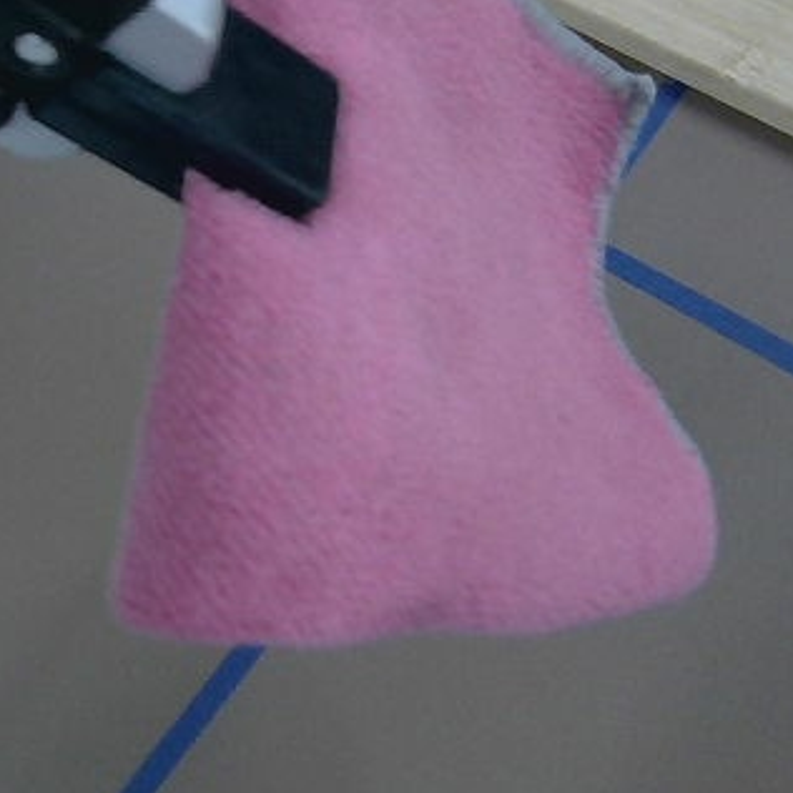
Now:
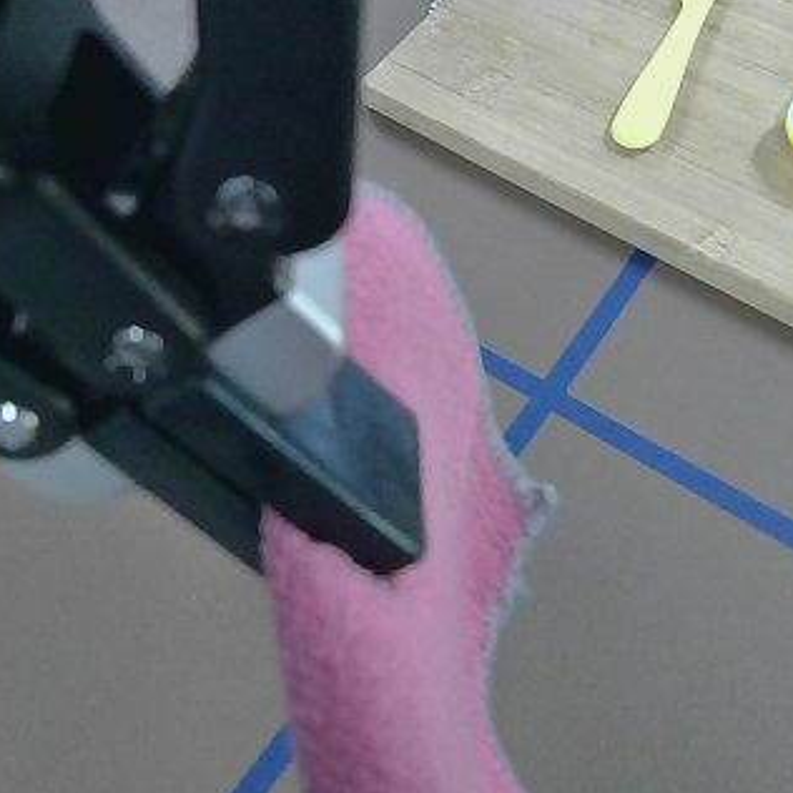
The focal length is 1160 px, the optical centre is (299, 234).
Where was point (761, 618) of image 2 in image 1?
[772, 453]
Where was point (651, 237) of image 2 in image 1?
[679, 63]
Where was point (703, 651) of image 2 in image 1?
[711, 486]
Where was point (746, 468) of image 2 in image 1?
[767, 302]
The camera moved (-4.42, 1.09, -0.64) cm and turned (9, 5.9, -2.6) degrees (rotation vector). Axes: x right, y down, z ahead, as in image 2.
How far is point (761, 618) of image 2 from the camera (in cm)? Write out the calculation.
Match in image 1: (772, 453)
Lens distortion: small
Without the rotation = (772, 453) rotated by (-9, -5.9, 2.6) degrees = (641, 657)
Parallax in x = 641 − 761 = -120 px
Pixels from centre = 641 − 299 = 342 px
Depth = (focal length × move right − pixels from centre × move ahead) ÷ parallax = (1160 × (-4.42) − 342 × (-0.64)) ÷ (-120) = (-5127.2 − (-218.88)) ÷ (-120) = -4908.32 ÷ (-120) = 40.9 cm
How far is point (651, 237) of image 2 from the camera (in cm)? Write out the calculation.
Match in image 1: (679, 63)
Lens distortion: small
Without the rotation = (679, 63) rotated by (-9, -5.9, 2.6) degrees = (551, 263)
Parallax in x = 551 − 651 = -100 px
Pixels from centre = 551 − 299 = 252 px
Depth = (focal length × move right − pixels from centre × move ahead) ÷ parallax = (1160 × (-4.42) − 252 × (-0.64)) ÷ (-100) = (-5127.2 − (-161.28)) ÷ (-100) = -4965.92 ÷ (-100) = 49.7 cm
